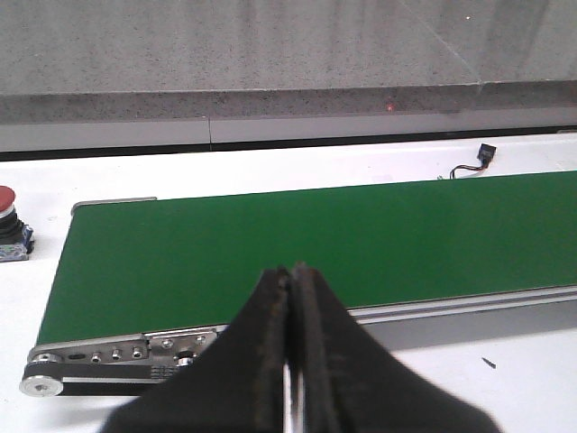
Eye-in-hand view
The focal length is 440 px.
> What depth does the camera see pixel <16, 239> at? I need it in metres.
Approx. 0.444 m.
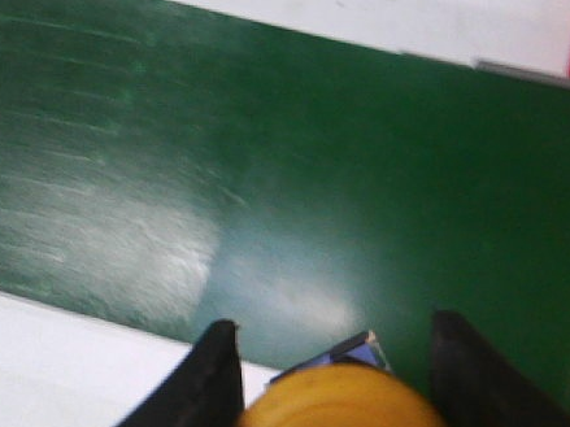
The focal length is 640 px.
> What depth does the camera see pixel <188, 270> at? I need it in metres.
Approx. 0.268 m.
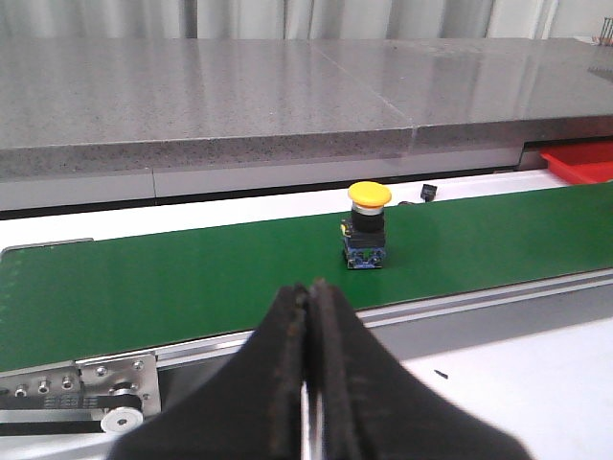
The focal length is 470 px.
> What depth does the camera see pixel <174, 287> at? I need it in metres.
Approx. 0.398 m.
